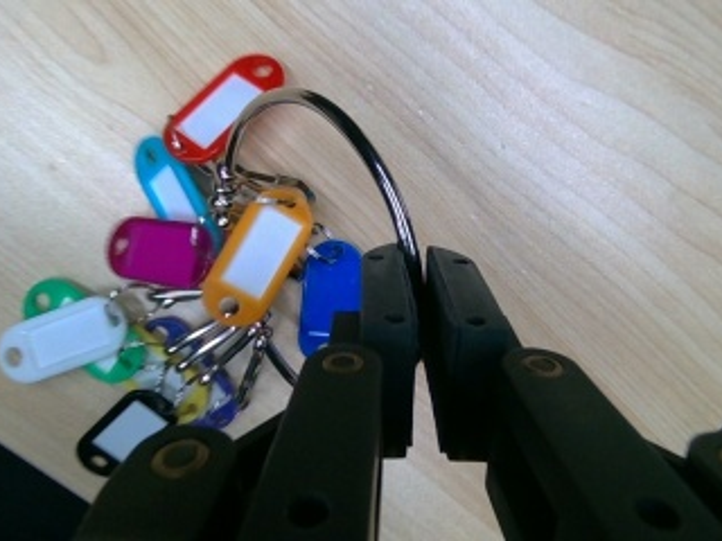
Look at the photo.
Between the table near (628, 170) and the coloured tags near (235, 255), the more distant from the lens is the table.
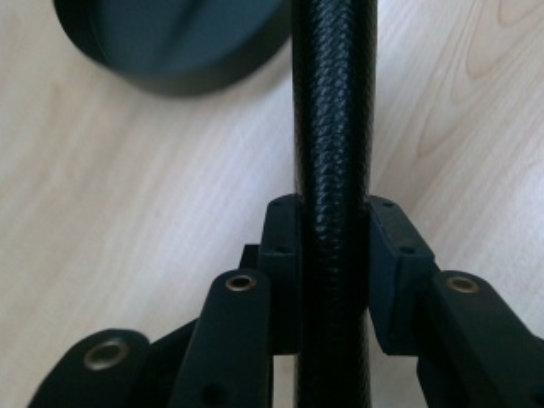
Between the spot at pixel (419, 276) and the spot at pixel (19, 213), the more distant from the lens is the spot at pixel (19, 213).
